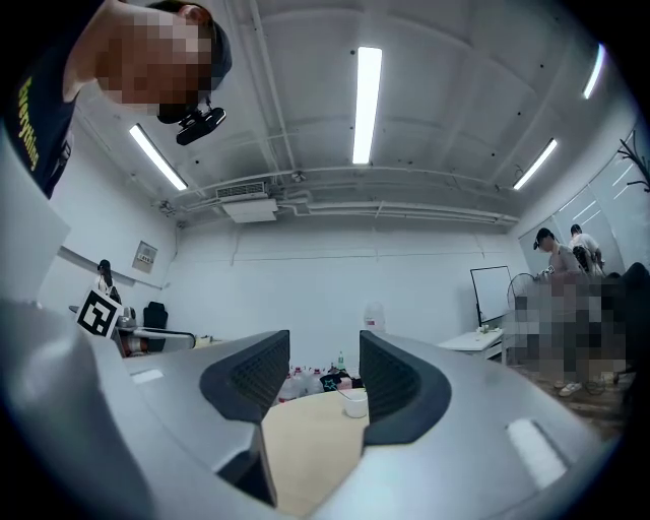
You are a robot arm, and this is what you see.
**Question:** Any idea how far the spot at pixel (238, 276) is from the spot at pixel (308, 238)?
[a] 0.83 metres
[b] 0.49 metres
[c] 1.41 metres
**Answer:** c

**Question:** Calculate the distance from the spot at pixel (230, 328) to the spot at pixel (189, 187).
[a] 0.89 metres
[b] 4.72 metres
[c] 2.70 metres
[d] 1.55 metres
**Answer:** c

**Question:** Find the distance between the spot at pixel (302, 279) and the camera.
[a] 4.00 metres
[b] 6.68 metres
[c] 2.40 metres
**Answer:** c

**Question:** Find the depth of the spot at pixel (424, 268).
[a] 2.38 metres
[b] 1.10 metres
**Answer:** a

**Question:** Work out how far the spot at pixel (199, 168) is from the camera's viewpoint.
[a] 2.04 metres
[b] 1.01 metres
**Answer:** a

**Question:** How far does the spot at pixel (230, 328) lie from the point of view of this shot?
[a] 6.70 metres
[b] 1.19 metres
[c] 3.77 metres
[d] 2.12 metres
**Answer:** d

**Question:** Is the separation between the spot at pixel (189, 187) and the camera under 1.2 metres?
[a] No
[b] Yes
**Answer:** a

**Question:** What distance separates the spot at pixel (238, 276) from the camera?
[a] 4.96 metres
[b] 3.49 metres
[c] 7.04 metres
[d] 2.45 metres
**Answer:** d

